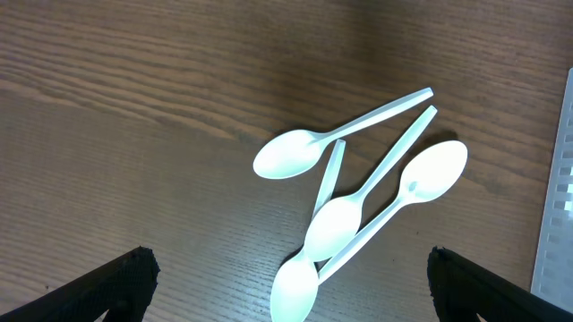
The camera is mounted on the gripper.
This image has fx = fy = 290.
the white handle near 395,107 left-right offset from the jaws = right 9.4 cm
wrist image vertical delta from the gripper's centerline to the white handle near 395,107 = up 0.3 cm
TCP to the white handle near 395,107 along tool axis = 17.6 cm
